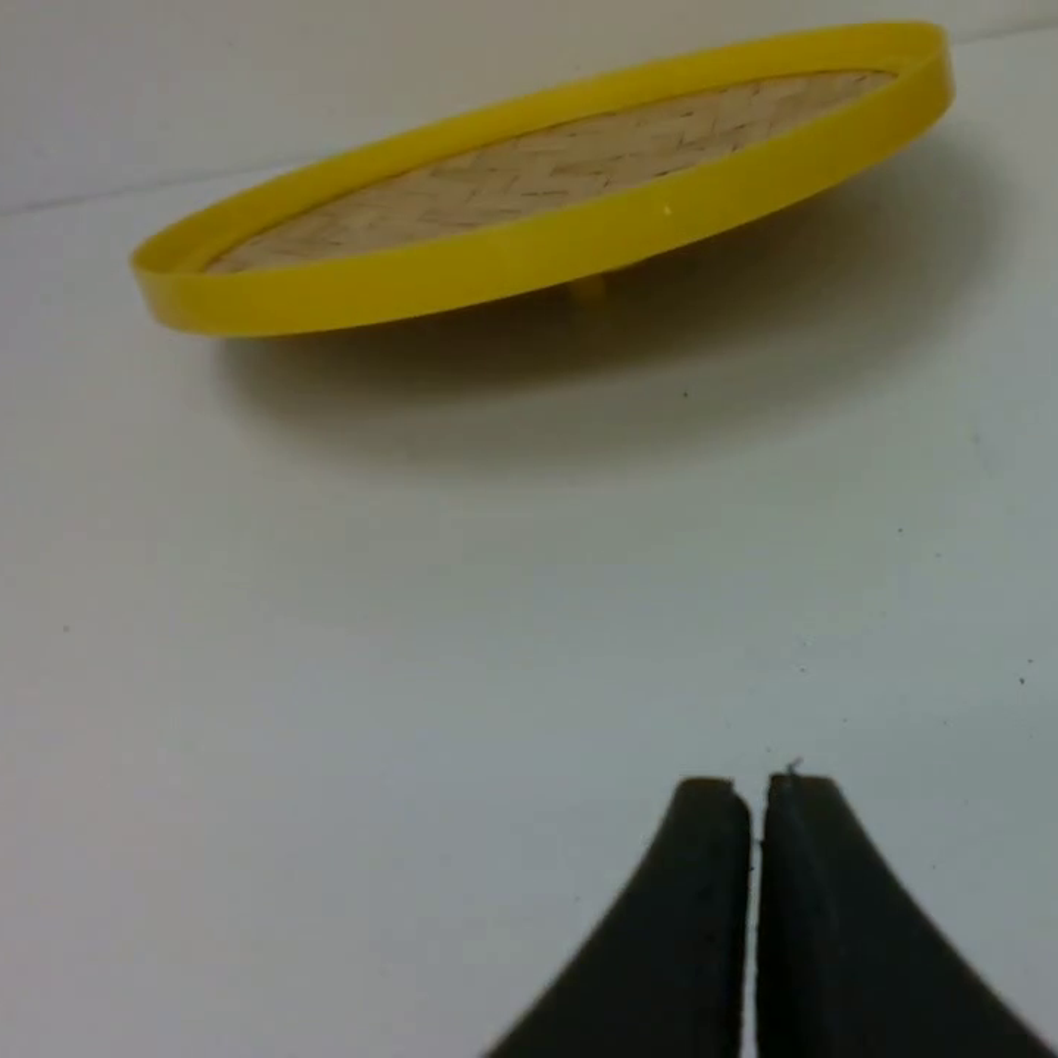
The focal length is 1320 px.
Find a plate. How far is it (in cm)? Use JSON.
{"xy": [378, 203], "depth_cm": 47.7}
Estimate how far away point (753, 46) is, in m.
0.489
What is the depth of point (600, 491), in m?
0.366
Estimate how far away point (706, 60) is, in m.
0.499
